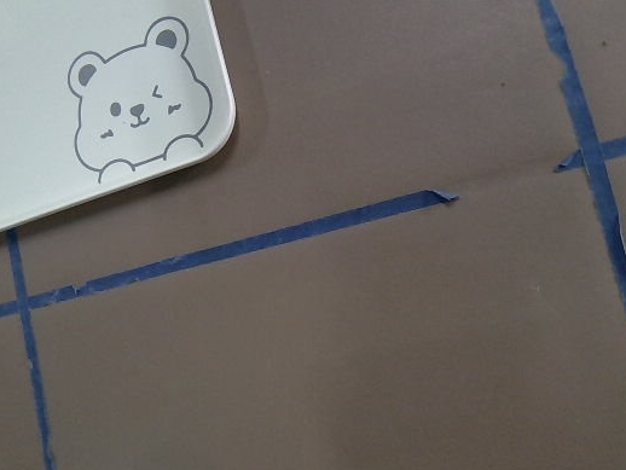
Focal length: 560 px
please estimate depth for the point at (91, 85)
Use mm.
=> That's 402 mm.
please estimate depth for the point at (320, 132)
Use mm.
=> That's 355 mm.
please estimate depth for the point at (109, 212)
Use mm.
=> That's 395 mm.
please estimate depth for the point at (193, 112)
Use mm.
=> That's 377 mm.
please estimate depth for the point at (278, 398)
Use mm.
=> That's 356 mm.
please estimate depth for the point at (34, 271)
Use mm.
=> That's 411 mm.
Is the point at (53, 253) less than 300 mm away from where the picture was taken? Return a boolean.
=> False
